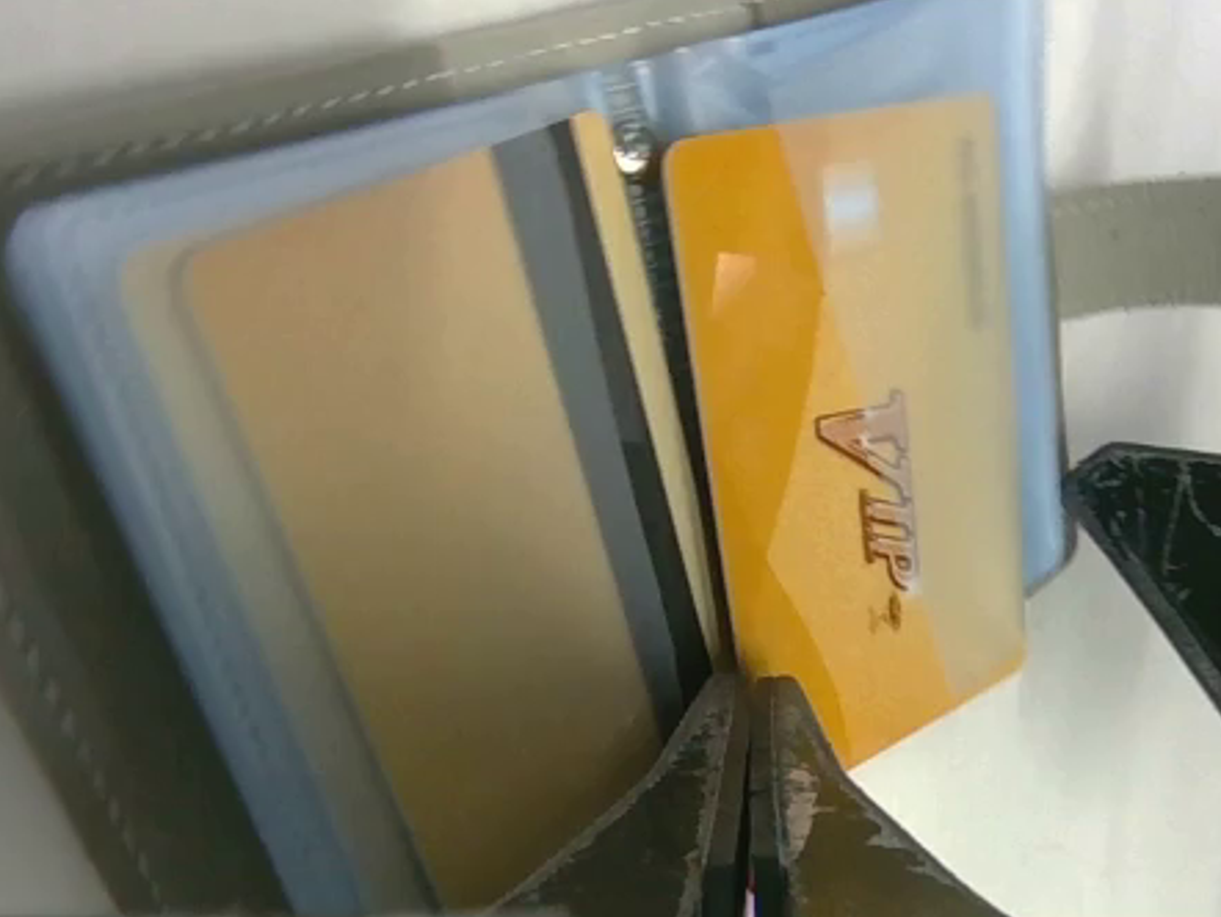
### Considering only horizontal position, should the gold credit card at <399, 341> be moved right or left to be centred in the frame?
Right

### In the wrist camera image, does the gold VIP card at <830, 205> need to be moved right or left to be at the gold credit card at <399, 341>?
Left

